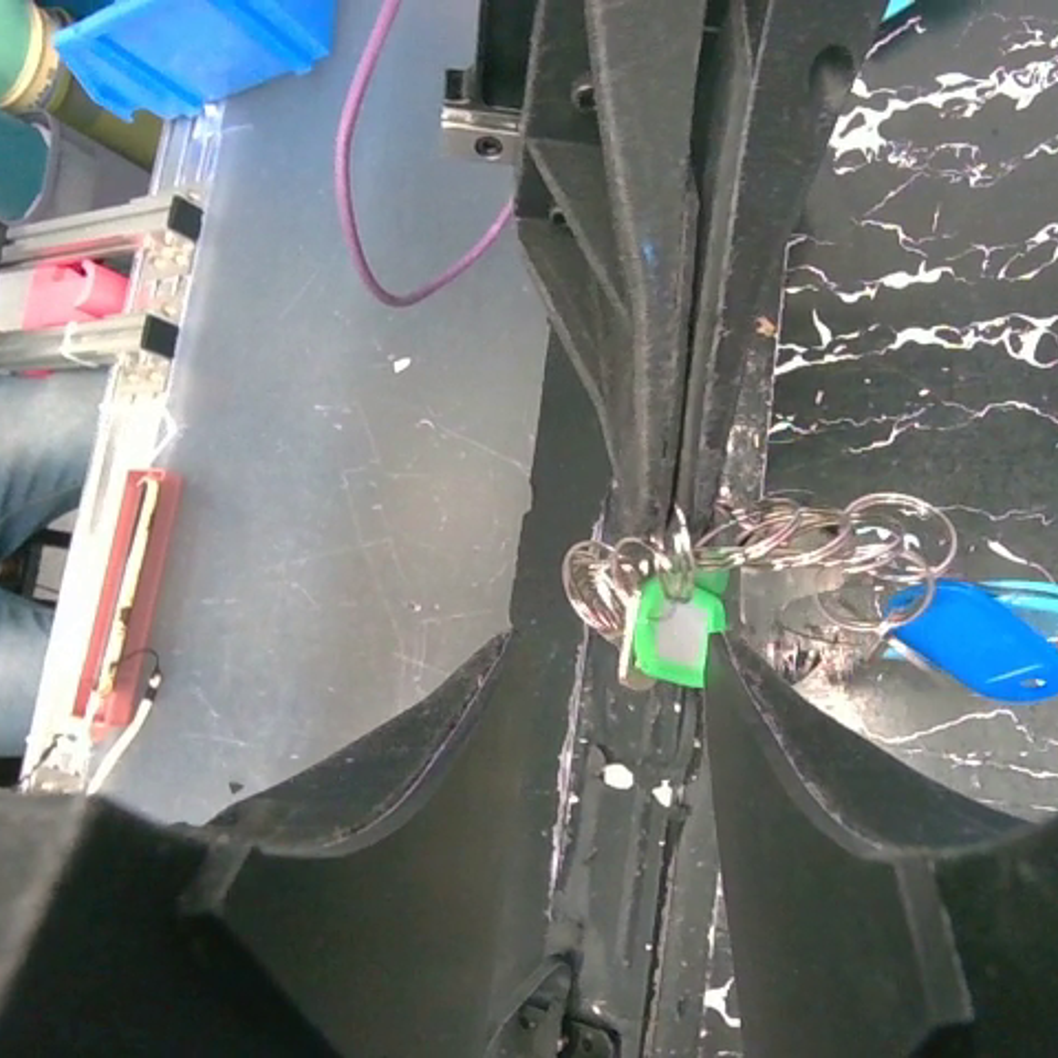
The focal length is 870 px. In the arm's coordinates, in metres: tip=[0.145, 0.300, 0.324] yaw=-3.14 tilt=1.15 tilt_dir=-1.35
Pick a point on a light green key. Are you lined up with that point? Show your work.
Light green key: at (673, 624)
Spot straight below the gripper: (656, 661)
Offset right in the picture ~ 0.004 m
Offset up in the picture ~ 0.007 m
Picture right, in the arm's axes = (cos(yaw), sin(yaw)) = (cos(-3.14), sin(-3.14)) = (-1.000, -0.002)
Picture up, in the arm's axes = (-sin(yaw), cos(yaw)) = (0.002, -1.000)
Move = offset right * picture right + offset up * picture up = 0.004 * (-1.000, -0.002) + 0.007 * (0.002, -1.000) = (-0.004, -0.007) m
New position = tip + move = (0.145, 0.300) + (-0.004, -0.007) = (0.141, 0.293) m
Length of the move = sqrt((-0.004)**2 + (-0.007)**2) = 0.008 m
Lined up (within 0.02 m)? 0.008 < 0.02, so yes
